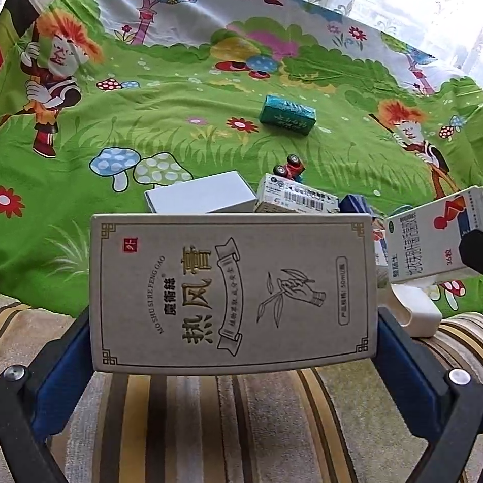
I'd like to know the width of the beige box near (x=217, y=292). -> about 0.050 m
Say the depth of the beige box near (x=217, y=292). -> about 0.092 m
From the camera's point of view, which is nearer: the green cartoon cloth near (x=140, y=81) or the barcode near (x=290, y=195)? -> the barcode
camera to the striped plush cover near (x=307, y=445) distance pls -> about 0.111 m
